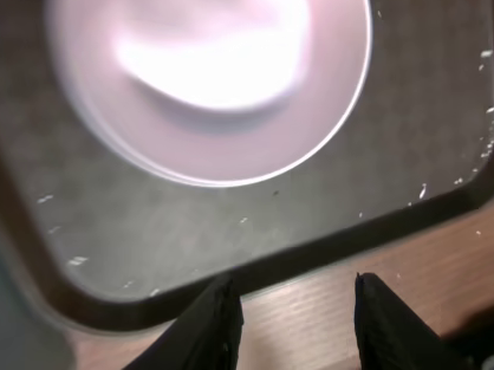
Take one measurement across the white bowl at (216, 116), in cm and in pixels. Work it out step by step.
True size: about 14.4 cm
Edges: (54, 65), (366, 65)
Size in pixels = 366 - 54 = 312 px
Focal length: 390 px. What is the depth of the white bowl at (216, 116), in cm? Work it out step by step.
Depth = focal length * true size / size in pixels = 390 * 14.4 / 312 = 18.0 cm
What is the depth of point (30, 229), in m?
0.187
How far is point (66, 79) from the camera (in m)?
0.176
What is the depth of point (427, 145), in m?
0.240
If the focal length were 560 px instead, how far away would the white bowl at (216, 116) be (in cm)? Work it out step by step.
Depth = focal length * true size / size in pixels = 560 * 14.4 / 312 = 25.8 cm
